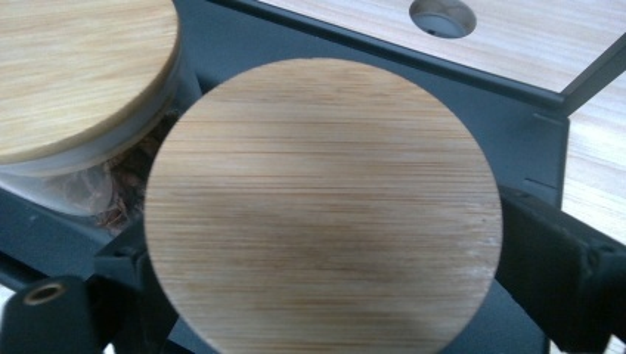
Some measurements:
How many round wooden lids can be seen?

Two lids

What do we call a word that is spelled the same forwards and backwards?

A palindrome

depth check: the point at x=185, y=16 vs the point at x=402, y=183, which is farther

Comparing the point at x=185, y=16 with the point at x=402, y=183, the object at greater depth is the point at x=185, y=16.

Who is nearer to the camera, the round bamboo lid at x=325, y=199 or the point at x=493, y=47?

Weighing the round bamboo lid at x=325, y=199 against the point at x=493, y=47 for camera distance, the nearer is the round bamboo lid at x=325, y=199.

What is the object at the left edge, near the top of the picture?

A clear jar with a wooden lid

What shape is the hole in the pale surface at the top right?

Round

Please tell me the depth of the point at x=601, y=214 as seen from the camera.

The estimated depth of the point at x=601, y=214 from the camera is 17.0 cm.

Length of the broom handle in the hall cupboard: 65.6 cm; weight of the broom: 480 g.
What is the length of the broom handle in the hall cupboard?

The broom handle in the hall cupboard is 65.6 cm long.

